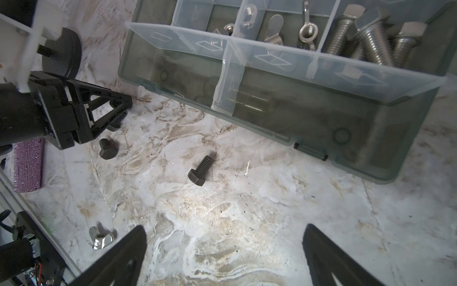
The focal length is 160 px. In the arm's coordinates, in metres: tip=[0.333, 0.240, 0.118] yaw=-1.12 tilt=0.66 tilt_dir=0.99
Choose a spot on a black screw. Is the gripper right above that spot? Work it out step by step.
Black screw: pixel (196, 175)
Spot straight below the gripper: (257, 196)
Gap right in the picture ≈ -0.071 m
Gap up in the picture ≈ 0.021 m
Picture right, in the arm's axes = (cos(yaw), sin(yaw)) = (cos(-1.12), sin(-1.12)) = (0.436, -0.900)
Picture up, in the arm's axes = (-sin(yaw), cos(yaw)) = (0.900, 0.436)
Move = gap right × picture right + gap up × picture up = -0.071 × (0.436, -0.900) + 0.021 × (0.900, 0.436) = (-0.012, 0.073) m
New position = tip + move = (0.333, 0.240) + (-0.012, 0.073) = (0.321, 0.313) m
Distance to move = √((-0.012)² + 0.073²) = 0.074 m
Lined up (within 0.02 m)? 0.074 ≥ 0.02, so no
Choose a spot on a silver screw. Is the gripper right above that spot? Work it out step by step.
Silver screw: pixel (354, 10)
Spot straight below the gripper: (257, 196)
Gap right in the picture ≈ 0.091 m
Gap up in the picture ≈ 0.158 m
Picture right, in the arm's axes = (cos(yaw), sin(yaw)) = (cos(-1.12), sin(-1.12)) = (0.436, -0.900)
Picture up, in the arm's axes = (-sin(yaw), cos(yaw)) = (0.900, 0.436)
Move = gap right × picture right + gap up × picture up = 0.091 × (0.436, -0.900) + 0.158 × (0.900, 0.436) = (0.182, -0.013) m
New position = tip + move = (0.333, 0.240) + (0.182, -0.013) = (0.515, 0.227) m
Distance to move = √(0.182² + (-0.013)²) = 0.182 m
Lined up (within 0.02 m)? 0.182 ≥ 0.02, so no
